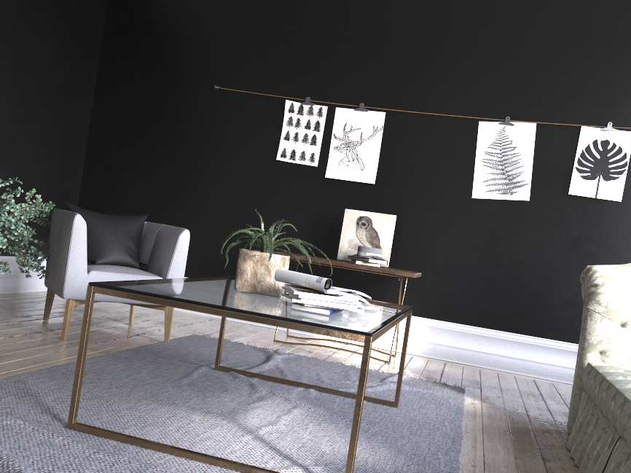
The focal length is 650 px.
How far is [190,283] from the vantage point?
9.69 ft

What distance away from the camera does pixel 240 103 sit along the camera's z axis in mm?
6082

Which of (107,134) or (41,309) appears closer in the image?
(41,309)

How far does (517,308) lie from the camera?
541 centimetres

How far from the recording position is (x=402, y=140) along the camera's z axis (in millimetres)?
5703

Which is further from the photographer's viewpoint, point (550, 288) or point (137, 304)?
point (550, 288)

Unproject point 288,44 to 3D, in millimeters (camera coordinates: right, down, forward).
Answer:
(-254, -1775, 5996)

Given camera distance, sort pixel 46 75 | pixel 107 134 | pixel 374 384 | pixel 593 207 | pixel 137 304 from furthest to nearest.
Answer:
pixel 107 134
pixel 46 75
pixel 593 207
pixel 137 304
pixel 374 384

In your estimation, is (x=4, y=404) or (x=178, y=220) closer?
(x=4, y=404)

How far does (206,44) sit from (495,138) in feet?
9.32

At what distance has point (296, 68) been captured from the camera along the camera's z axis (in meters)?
5.97

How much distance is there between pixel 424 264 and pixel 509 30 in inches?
83.1

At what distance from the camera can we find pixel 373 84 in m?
5.79

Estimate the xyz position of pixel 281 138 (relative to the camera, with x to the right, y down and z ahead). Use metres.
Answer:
(-0.31, -0.90, 5.96)

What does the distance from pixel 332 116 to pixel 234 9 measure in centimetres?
144

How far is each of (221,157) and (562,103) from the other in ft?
9.97

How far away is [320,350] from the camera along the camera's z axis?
5.05 metres

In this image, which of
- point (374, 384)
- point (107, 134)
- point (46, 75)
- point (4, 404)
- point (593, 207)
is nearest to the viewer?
point (4, 404)

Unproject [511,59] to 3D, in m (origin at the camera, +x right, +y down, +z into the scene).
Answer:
(1.65, -1.50, 5.51)

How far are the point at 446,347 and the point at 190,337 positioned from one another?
85.9 inches

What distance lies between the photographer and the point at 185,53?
6242 millimetres

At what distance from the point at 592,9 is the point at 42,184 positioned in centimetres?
501

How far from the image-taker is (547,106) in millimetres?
5424
